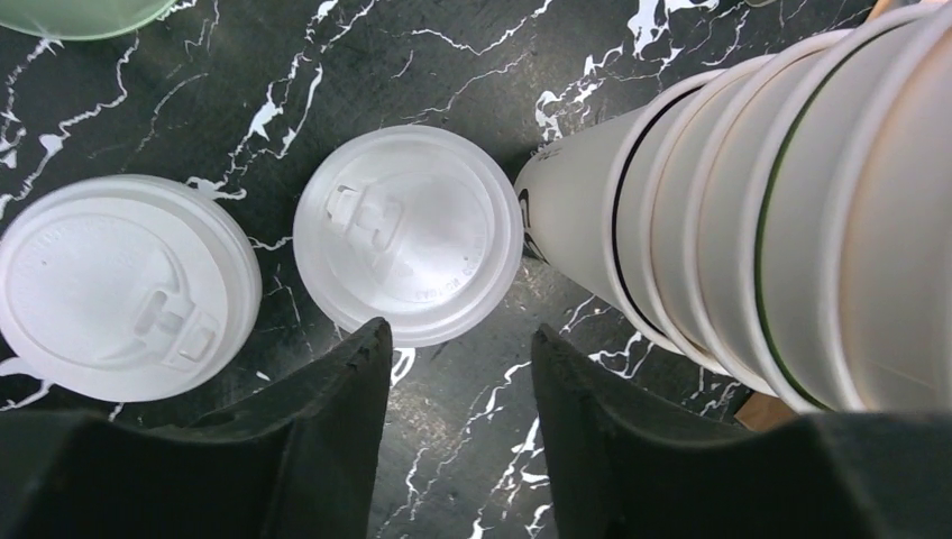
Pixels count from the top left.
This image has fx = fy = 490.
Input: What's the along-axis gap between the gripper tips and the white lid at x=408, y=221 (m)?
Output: Estimated 0.063 m.
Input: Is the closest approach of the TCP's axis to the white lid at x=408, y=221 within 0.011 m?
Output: no
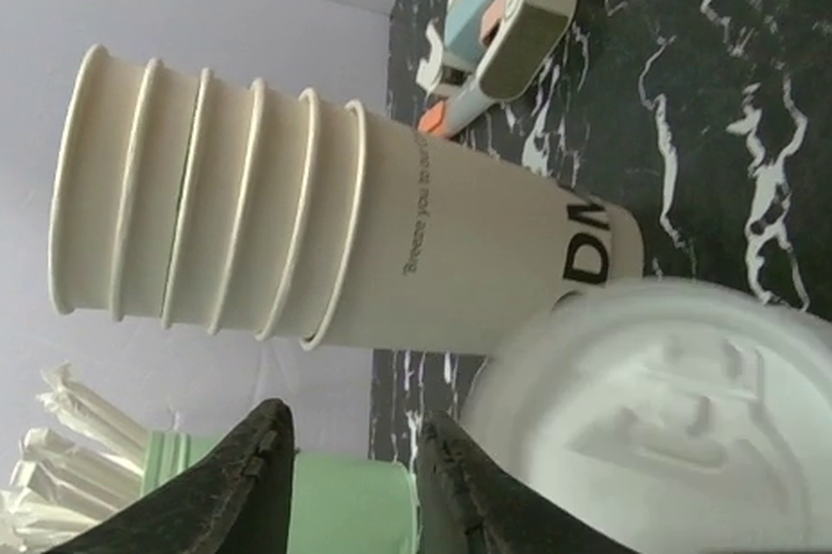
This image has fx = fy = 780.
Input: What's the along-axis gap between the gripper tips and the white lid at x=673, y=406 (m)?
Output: Estimated 0.019 m.
